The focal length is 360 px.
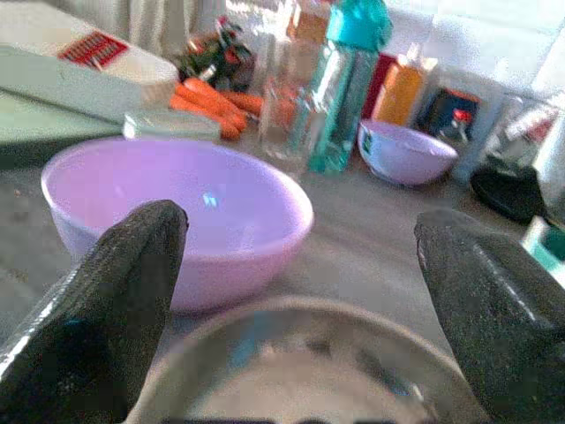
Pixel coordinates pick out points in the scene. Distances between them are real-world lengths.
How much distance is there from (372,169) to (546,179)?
0.759ft

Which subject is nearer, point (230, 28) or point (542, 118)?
point (542, 118)

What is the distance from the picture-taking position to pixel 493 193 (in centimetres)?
47.3

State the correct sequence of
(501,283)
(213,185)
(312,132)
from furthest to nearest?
1. (312,132)
2. (213,185)
3. (501,283)

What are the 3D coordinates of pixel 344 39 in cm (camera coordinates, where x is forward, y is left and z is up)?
(39.4, -7.1, 18.5)

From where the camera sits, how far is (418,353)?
159 millimetres

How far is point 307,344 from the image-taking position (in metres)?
0.162

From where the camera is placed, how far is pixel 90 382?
5.9 centimetres

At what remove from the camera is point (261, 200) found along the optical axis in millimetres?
229

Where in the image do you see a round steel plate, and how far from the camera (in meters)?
(300, 372), 0.154 meters

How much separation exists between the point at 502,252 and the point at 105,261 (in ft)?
0.243

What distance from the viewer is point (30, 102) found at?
0.354 metres

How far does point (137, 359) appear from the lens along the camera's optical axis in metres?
0.070

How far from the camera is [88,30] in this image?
0.406m

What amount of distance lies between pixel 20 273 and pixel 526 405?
211 millimetres

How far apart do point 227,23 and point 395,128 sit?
353mm

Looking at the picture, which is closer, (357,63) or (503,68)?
(357,63)

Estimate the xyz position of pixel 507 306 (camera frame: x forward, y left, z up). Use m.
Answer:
(0.063, -0.040, -0.018)
